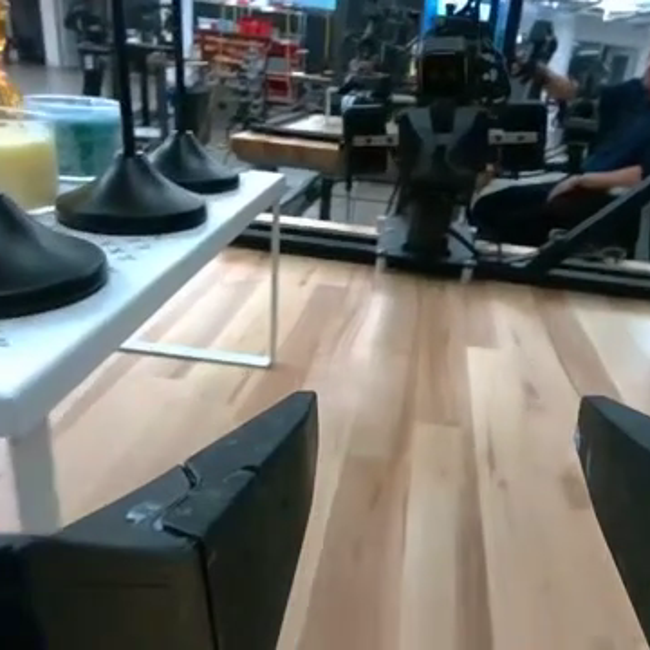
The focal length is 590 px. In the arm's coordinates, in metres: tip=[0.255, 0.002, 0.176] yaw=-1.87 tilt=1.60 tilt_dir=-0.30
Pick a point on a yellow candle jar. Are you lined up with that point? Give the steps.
Yellow candle jar: at (17, 129)
Going straight down, the gripper lands: below the picture
Gap right in the picture ≈ -0.203 m
Gap up in the picture ≈ 0.200 m
Picture right, in the arm's axes = (cos(yaw), sin(yaw)) = (cos(-1.87), sin(-1.87)) = (-0.295, -0.956)
Picture up, in the arm's axes = (-sin(yaw), cos(yaw)) = (0.956, -0.295)
Move = gap right × picture right + gap up × picture up = -0.203 × (-0.295, -0.956) + 0.200 × (0.956, -0.295) = (0.251, 0.135) m
Goal = tip + move = (0.255, 0.002) + (0.251, 0.135) = (0.506, 0.137) m
Length of the move = √(0.251² + 0.135²) = 0.285 m
Lined up (within 0.02 m)? 0.285 ≥ 0.02, so no
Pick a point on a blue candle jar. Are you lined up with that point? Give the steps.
Blue candle jar: at (83, 118)
Going straight down, the gripper lands: below the picture
Gap right in the picture ≈ -0.210 m
Gap up in the picture ≈ 0.277 m
Picture right, in the arm's axes = (cos(yaw), sin(yaw)) = (cos(-1.87), sin(-1.87)) = (-0.295, -0.956)
Picture up, in the arm's axes = (-sin(yaw), cos(yaw)) = (0.956, -0.295)
Move = gap right × picture right + gap up × picture up = -0.210 × (-0.295, -0.956) + 0.277 × (0.956, -0.295) = (0.327, 0.119) m
Goal = tip + move = (0.255, 0.002) + (0.327, 0.119) = (0.582, 0.121) m
Length of the move = √(0.327² + 0.119²) = 0.348 m
Lined up (within 0.02 m)? 0.348 ≥ 0.02, so no
